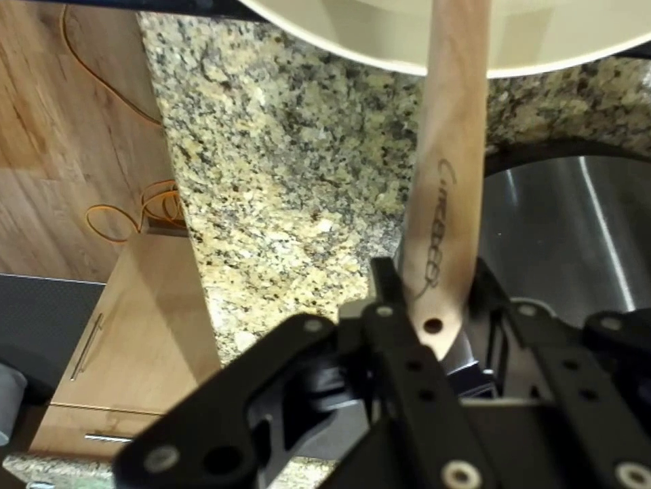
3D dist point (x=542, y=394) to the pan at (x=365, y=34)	0.161 m
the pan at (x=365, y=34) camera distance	0.205 m
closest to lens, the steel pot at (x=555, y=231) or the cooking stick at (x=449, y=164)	the cooking stick
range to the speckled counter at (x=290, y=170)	0.416 m
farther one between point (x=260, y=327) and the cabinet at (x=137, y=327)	the cabinet at (x=137, y=327)
